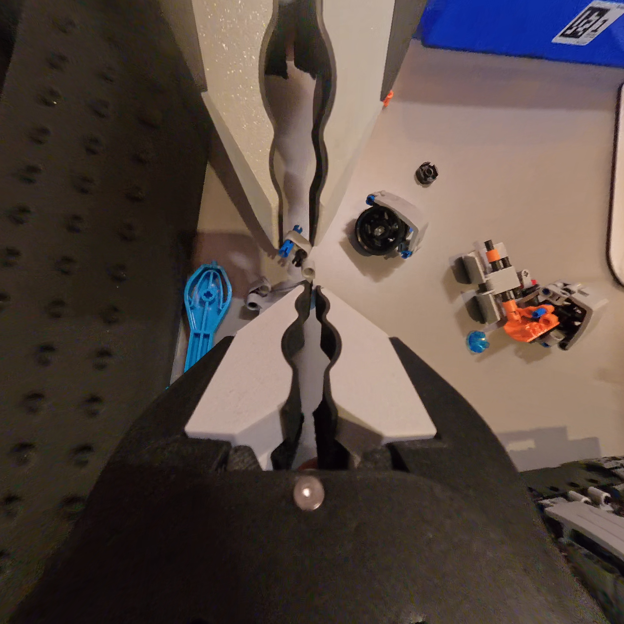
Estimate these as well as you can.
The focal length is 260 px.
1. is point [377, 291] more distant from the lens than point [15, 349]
yes
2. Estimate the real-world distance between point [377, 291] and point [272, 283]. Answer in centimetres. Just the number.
7.4
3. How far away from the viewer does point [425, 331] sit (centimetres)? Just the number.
19.0
